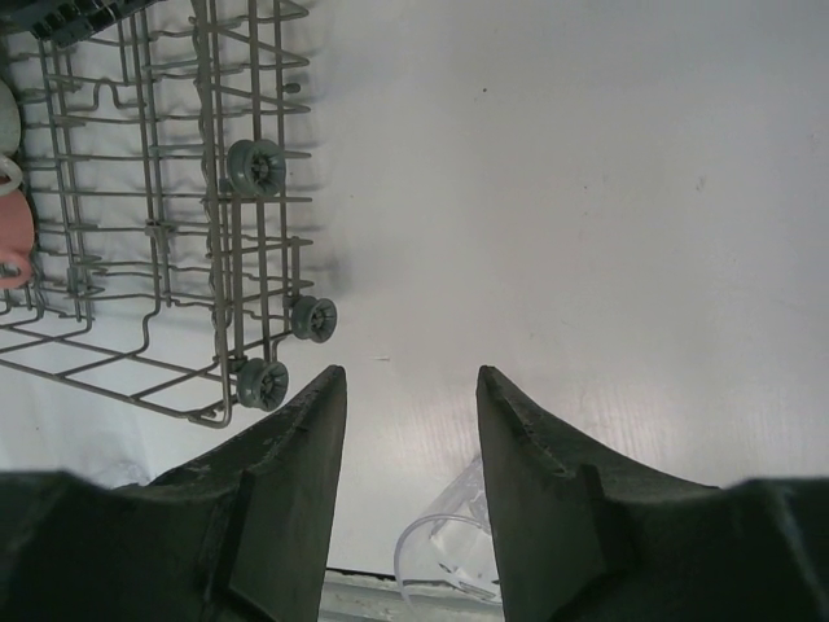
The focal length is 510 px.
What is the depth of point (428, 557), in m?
0.381
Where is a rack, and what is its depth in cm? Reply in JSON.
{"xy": [153, 245], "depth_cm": 42.4}
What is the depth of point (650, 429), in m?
0.293
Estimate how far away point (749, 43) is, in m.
0.236
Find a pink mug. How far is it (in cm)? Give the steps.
Pixel: (16, 214)
Edge pixels: (17, 191), (17, 287)
Size in pixels = 287 - 191 = 96 px
Physical size ≈ 9.1 cm
Distance from the camera = focal length * physical size / size in pixels = 510 * 9.1 / 96 = 48.3 cm
